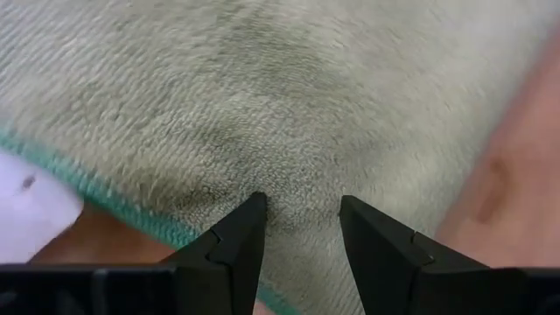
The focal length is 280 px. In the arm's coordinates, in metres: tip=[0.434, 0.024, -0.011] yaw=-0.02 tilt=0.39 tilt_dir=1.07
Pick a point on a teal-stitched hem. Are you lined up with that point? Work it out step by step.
Teal-stitched hem: at (164, 227)
Spot straight below the gripper: (308, 209)
Offset right in the picture ≈ -0.052 m
Offset up in the picture ≈ -0.004 m
Picture right, in the arm's axes = (cos(yaw), sin(yaw)) = (cos(-0.02), sin(-0.02)) = (1.000, -0.020)
Picture up, in the arm's axes = (-sin(yaw), cos(yaw)) = (0.020, 1.000)
Move = offset right × picture right + offset up × picture up = -0.052 × (1.000, -0.020) + (-0.004) × (0.020, 1.000) = (-0.052, -0.003) m
Target = tip + move = (0.434, 0.024) + (-0.052, -0.003) = (0.382, 0.021) m
Distance to move = √((-0.052)² + (-0.003)²) = 0.052 m
Lined up (within 0.02 m)? 0.052 ≥ 0.02, so no
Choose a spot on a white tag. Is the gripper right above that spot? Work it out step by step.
White tag: at (41, 206)
Spot straight below the gripper: (308, 209)
Offset right in the picture ≈ -0.086 m
Offset up in the picture ≈ 0.005 m
Picture right, in the arm's axes = (cos(yaw), sin(yaw)) = (cos(-0.02), sin(-0.02)) = (1.000, -0.020)
Picture up, in the arm's axes = (-sin(yaw), cos(yaw)) = (0.020, 1.000)
Move = offset right × picture right + offset up × picture up = -0.086 × (1.000, -0.020) + 0.005 × (0.020, 1.000) = (-0.086, 0.007) m
Target = tip + move = (0.434, 0.024) + (-0.086, 0.007) = (0.348, 0.031) m
Distance to move = √((-0.086)² + 0.007²) = 0.086 m
Lined up (within 0.02 m)? 0.086 ≥ 0.02, so no
